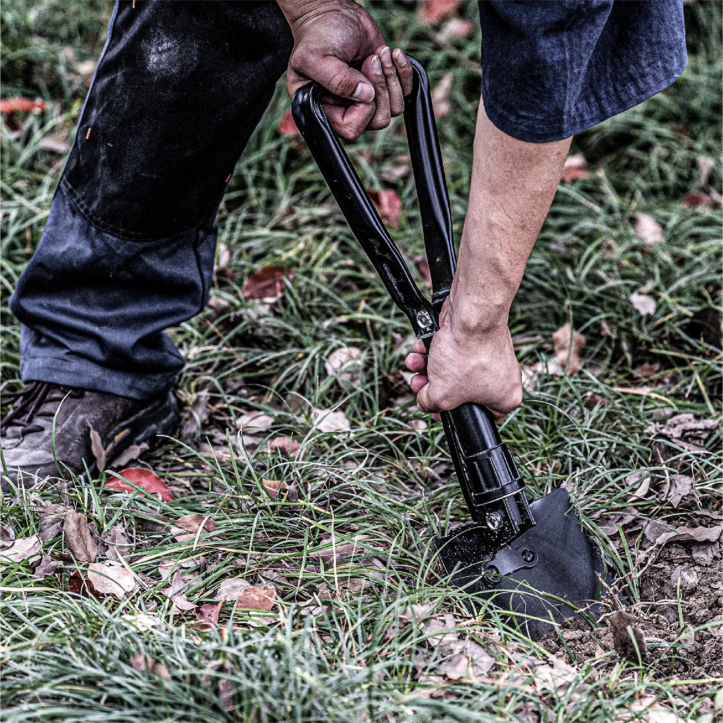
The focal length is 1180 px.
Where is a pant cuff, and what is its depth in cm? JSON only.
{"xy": [94, 376], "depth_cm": 130.6}
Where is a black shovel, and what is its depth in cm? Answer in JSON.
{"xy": [487, 470], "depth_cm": 110.7}
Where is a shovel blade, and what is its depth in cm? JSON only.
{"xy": [530, 566], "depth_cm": 110.0}
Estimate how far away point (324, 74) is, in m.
1.102
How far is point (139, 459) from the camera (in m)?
1.358
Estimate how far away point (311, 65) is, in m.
1.111
